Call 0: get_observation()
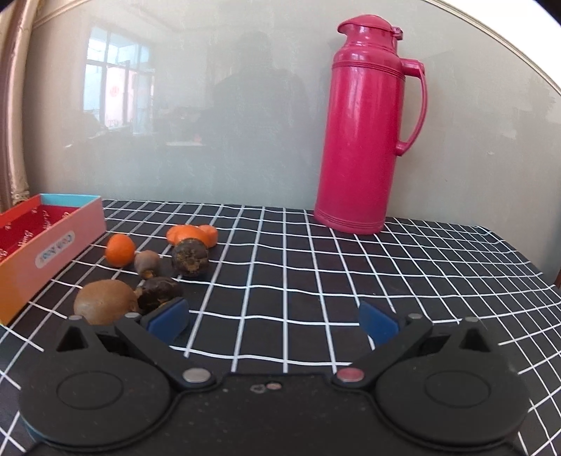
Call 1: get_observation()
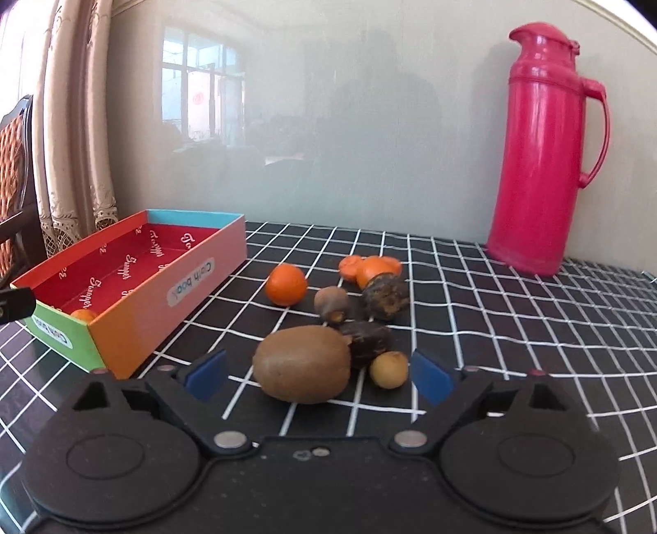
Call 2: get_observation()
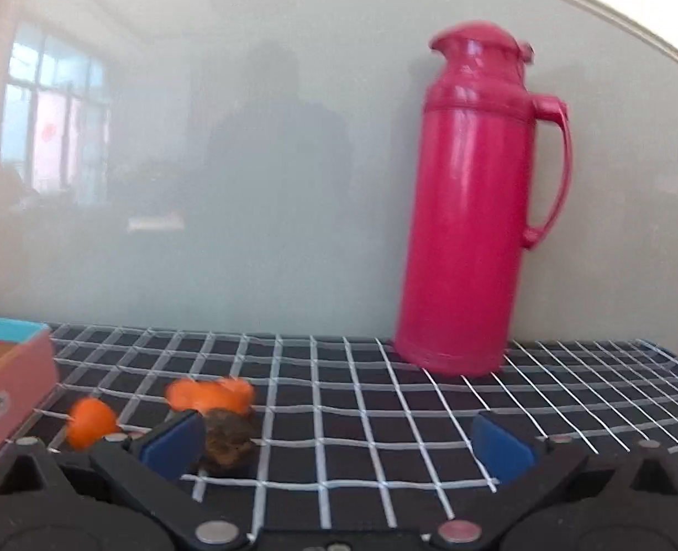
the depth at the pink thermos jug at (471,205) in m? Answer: 0.395
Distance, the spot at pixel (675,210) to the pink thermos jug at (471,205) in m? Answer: 0.491
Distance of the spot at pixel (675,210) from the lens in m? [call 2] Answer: 0.545
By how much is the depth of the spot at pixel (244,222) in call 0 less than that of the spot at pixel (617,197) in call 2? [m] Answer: 0.101
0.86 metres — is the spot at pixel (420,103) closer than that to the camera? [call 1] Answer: yes
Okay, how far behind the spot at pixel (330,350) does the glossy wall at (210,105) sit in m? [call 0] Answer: 0.256
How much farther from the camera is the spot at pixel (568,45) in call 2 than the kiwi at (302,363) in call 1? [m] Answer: 0.302
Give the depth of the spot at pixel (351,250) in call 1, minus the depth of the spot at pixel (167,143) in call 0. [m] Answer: -0.071
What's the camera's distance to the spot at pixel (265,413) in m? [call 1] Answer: 0.179
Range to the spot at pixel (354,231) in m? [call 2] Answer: 0.504
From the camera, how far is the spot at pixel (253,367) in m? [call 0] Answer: 0.180
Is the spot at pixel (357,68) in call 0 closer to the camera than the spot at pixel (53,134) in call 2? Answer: yes
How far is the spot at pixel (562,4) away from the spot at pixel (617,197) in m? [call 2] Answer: 0.316
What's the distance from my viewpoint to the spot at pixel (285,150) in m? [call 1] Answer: 0.502
